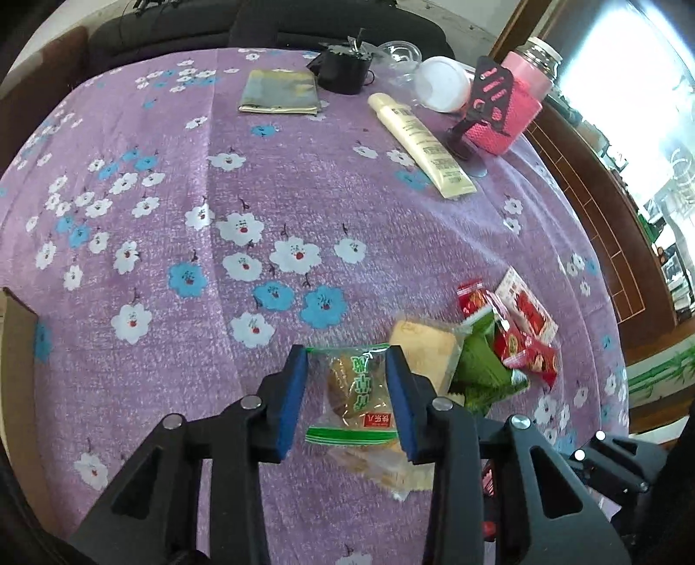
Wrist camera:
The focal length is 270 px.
How far away does point [283, 124] sit from the point where this was shot? No need to be exact. Spell it out.
Eight inches.
Where in the image can you see the cream tube?
[419, 145]
How long would a straight line from point [392, 254] to point [314, 171] be? No need to be exact. Spell it out.
Three inches.
